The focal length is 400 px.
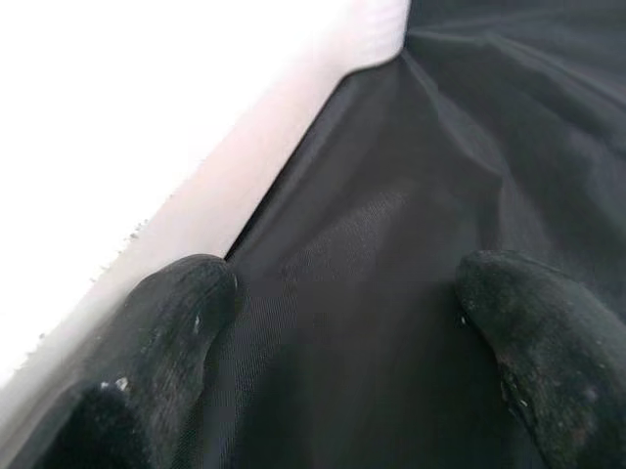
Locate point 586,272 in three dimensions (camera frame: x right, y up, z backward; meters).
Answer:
(0.072, -0.011, -0.104)

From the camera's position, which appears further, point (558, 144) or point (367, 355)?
point (558, 144)

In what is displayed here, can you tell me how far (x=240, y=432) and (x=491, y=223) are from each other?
8.8 cm

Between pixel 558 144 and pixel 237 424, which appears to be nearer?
pixel 237 424

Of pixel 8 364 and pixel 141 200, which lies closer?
pixel 8 364

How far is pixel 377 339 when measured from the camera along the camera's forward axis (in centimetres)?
9.5

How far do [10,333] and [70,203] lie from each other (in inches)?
0.98

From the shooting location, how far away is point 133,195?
86 mm

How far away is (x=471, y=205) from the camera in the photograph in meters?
0.121

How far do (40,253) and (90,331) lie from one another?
0.017m

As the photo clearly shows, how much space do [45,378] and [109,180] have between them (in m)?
0.038

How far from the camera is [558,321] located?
0.208 feet

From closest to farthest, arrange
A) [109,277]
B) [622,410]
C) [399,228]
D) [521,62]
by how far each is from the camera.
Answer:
[622,410] → [109,277] → [399,228] → [521,62]

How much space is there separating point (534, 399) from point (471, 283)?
27mm

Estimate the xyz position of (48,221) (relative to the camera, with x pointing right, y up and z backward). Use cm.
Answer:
(-4.8, 0.1, -7.2)

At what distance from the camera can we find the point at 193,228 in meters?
0.094

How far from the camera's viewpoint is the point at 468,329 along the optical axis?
0.314 ft

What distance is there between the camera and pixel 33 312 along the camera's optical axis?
0.064 metres

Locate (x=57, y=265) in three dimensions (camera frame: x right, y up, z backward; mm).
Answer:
(-47, -7, -72)

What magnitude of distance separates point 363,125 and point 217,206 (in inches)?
2.88

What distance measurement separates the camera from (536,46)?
19.6 cm

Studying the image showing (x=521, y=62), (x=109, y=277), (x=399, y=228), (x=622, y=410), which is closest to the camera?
(x=622, y=410)

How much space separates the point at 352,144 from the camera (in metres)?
0.143
